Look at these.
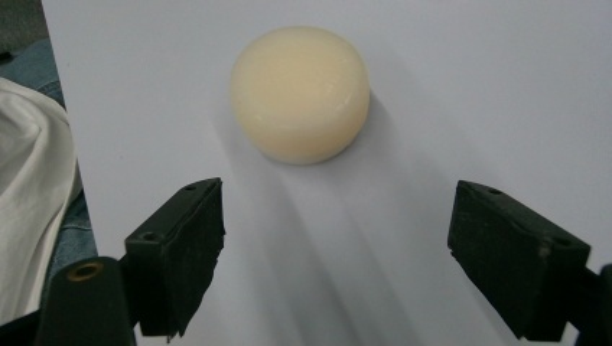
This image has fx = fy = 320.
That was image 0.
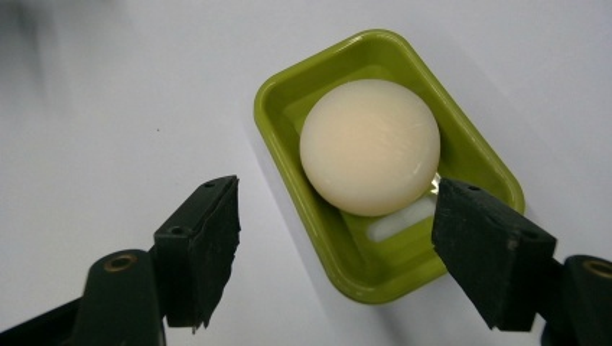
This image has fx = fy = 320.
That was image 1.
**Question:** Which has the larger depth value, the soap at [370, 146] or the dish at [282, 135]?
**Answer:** dish

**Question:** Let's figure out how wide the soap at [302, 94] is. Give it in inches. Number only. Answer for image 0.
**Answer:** 2.5

